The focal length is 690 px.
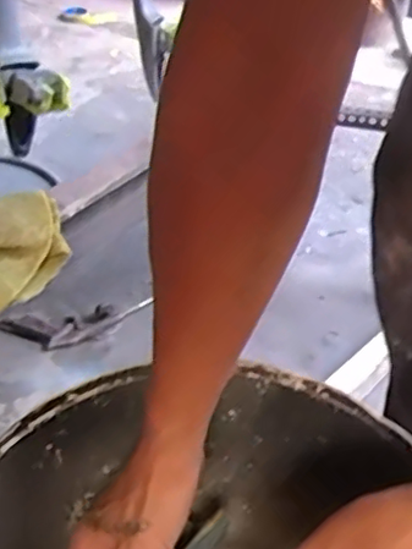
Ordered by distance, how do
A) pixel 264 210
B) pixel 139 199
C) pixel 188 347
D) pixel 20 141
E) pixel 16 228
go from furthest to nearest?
pixel 139 199 > pixel 20 141 > pixel 16 228 > pixel 188 347 > pixel 264 210

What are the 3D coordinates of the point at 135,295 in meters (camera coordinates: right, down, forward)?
(-0.118, 0.038, 1.172)

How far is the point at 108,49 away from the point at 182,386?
1.83 metres

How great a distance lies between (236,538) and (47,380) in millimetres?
529

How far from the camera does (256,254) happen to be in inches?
14.50

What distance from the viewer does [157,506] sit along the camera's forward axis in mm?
426

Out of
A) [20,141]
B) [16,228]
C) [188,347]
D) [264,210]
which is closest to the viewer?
[264,210]

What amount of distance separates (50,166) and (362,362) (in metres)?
0.85

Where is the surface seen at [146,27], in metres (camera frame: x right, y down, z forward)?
(-0.072, -0.305, 0.899)

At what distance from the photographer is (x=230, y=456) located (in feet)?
1.78

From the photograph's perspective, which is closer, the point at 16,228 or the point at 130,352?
the point at 16,228

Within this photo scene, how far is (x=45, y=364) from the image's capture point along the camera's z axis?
1.07 meters

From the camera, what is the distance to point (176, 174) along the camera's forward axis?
35.8 cm

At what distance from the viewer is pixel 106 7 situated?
7.555ft

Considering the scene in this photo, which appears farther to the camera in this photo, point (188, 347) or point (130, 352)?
point (130, 352)

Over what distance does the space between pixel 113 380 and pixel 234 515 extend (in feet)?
0.59

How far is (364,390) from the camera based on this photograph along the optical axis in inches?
38.59

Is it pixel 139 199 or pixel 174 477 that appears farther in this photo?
pixel 139 199

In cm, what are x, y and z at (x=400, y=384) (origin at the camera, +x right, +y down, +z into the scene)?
(18.3, 10.4, 62.9)

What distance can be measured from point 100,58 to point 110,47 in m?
0.08

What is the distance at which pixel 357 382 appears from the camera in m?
0.98

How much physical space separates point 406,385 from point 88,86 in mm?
1508

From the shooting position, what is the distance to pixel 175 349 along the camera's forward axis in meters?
0.40
